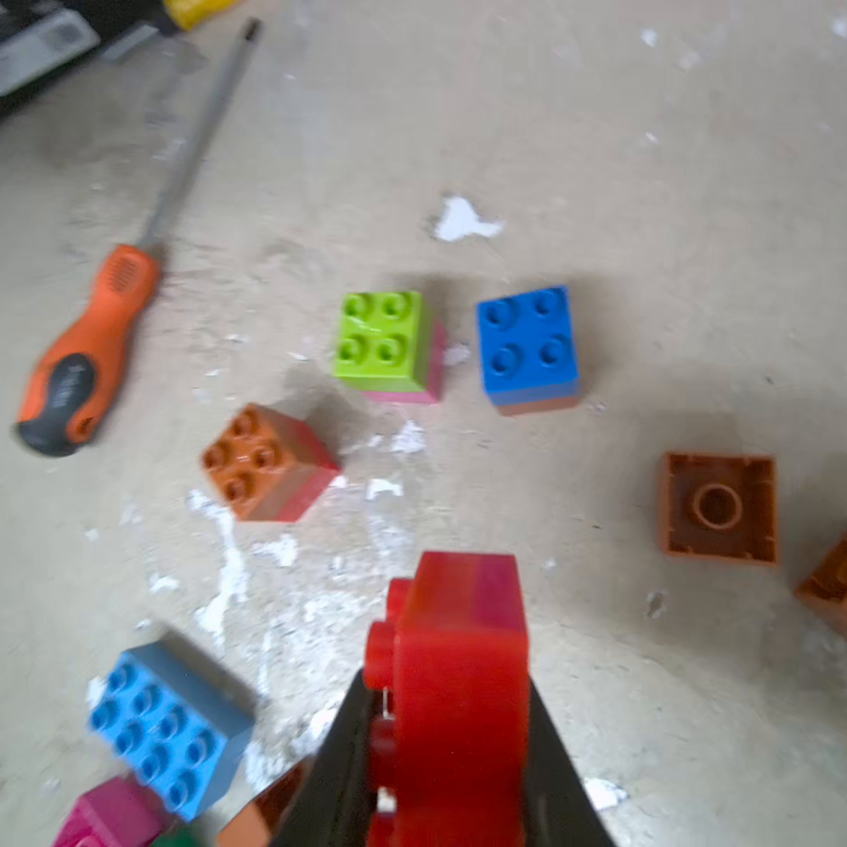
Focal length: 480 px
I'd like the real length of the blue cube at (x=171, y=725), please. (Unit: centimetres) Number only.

7

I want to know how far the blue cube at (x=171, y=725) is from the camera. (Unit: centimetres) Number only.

19

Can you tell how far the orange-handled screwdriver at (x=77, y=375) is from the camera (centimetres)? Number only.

24

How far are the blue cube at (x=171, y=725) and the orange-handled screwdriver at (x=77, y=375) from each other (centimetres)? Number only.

16

